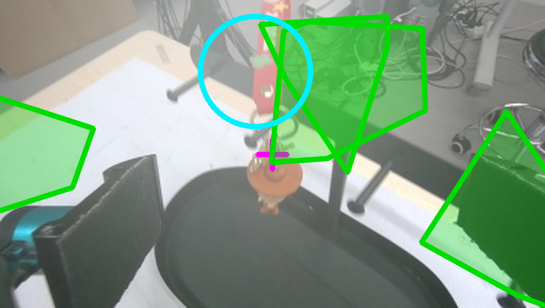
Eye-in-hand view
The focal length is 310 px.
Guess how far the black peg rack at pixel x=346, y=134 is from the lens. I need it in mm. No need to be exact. 172
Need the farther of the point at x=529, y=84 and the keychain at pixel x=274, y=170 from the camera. point at x=529, y=84
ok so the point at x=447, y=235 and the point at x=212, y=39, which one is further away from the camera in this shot point at x=212, y=39
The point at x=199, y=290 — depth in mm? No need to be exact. 301
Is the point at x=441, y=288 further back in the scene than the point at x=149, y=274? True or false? false
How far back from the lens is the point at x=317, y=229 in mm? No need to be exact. 328
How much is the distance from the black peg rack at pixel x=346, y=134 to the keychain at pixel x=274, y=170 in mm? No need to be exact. 72
